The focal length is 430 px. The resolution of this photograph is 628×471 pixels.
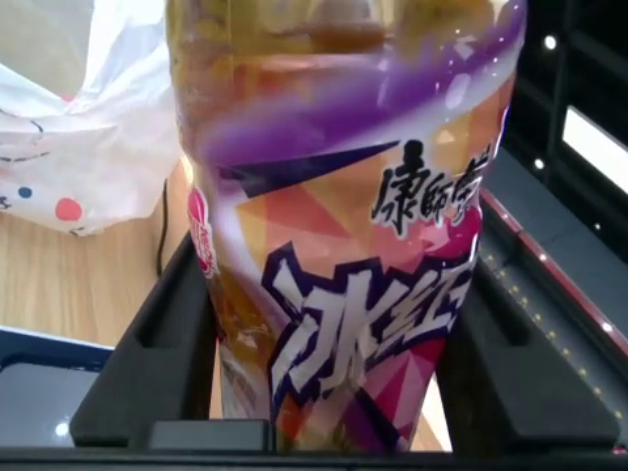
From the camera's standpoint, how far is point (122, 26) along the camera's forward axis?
205mm

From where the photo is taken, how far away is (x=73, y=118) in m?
0.211

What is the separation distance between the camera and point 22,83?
19.0 centimetres

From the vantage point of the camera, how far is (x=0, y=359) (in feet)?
0.419

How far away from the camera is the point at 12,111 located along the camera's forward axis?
0.200m

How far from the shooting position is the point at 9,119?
0.678 ft

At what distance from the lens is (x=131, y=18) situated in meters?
0.206

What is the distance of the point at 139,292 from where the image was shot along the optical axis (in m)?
0.261

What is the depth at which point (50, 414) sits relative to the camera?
134mm
